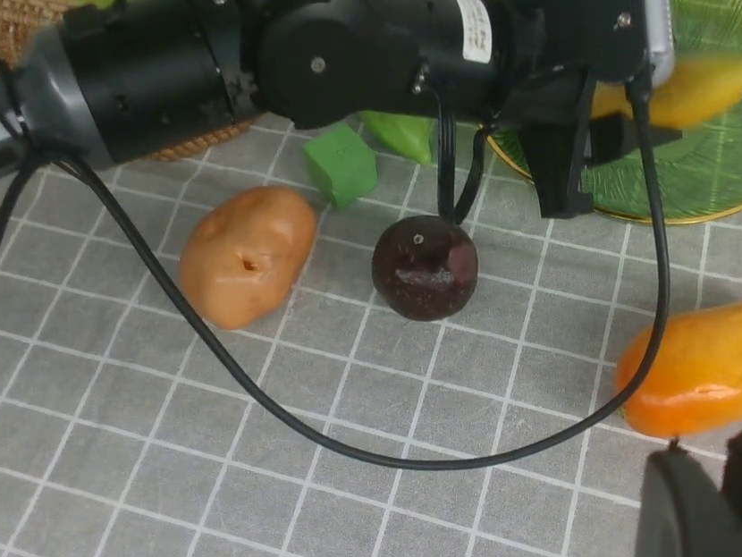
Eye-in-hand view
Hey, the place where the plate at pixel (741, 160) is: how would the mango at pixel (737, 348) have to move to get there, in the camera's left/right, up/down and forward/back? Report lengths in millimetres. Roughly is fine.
50 mm to the right, 119 mm up and 112 mm forward

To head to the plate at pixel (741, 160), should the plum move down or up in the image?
up

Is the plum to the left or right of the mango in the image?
left

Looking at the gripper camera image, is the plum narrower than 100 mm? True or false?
true

